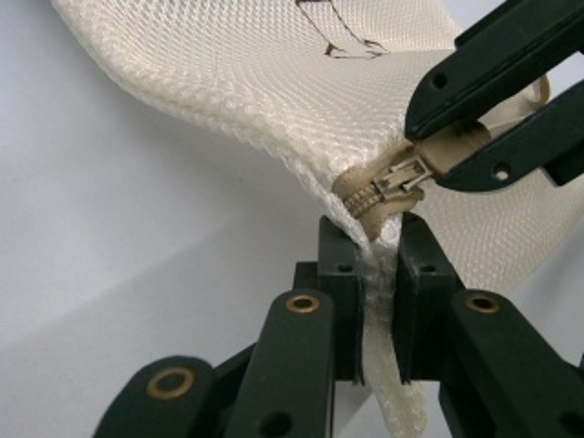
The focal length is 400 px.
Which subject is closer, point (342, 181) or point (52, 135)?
point (342, 181)

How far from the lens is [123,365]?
0.107 meters

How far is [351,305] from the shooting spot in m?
0.072

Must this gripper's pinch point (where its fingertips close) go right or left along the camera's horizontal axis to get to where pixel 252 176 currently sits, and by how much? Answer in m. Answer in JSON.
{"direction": "left", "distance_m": 0.035}

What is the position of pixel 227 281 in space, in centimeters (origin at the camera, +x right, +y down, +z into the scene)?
(-2.0, 2.0, 12.9)

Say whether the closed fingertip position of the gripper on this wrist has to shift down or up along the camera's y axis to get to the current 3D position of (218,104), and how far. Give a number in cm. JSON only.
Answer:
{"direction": "up", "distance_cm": 3.5}

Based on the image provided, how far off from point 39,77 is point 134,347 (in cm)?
10.8

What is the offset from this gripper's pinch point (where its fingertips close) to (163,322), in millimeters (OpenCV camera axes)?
(-57, 22, 4)

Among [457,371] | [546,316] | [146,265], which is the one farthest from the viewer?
[546,316]

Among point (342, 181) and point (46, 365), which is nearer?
point (342, 181)

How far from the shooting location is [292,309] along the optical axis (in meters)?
0.066

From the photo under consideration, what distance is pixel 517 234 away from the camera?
188mm

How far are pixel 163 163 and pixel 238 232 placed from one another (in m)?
0.038

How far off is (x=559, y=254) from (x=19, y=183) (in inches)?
9.98

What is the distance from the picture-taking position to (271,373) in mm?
53

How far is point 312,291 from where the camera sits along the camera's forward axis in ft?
0.230

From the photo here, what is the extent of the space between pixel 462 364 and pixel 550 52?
6.0cm

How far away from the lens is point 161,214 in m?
0.136

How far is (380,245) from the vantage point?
8.1cm

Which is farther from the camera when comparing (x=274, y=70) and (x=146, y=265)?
(x=274, y=70)

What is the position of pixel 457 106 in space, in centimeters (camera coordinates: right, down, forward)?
(2.9, -2.0, 6.8)

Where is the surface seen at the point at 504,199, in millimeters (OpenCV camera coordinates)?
(106, -10, 188)

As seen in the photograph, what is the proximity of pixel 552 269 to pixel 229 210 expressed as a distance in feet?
0.584

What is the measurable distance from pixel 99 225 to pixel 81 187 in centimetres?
1.6

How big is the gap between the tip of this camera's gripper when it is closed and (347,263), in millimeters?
39

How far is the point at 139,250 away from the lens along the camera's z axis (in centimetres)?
12.6

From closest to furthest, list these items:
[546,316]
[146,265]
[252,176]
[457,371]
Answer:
[457,371] → [146,265] → [252,176] → [546,316]
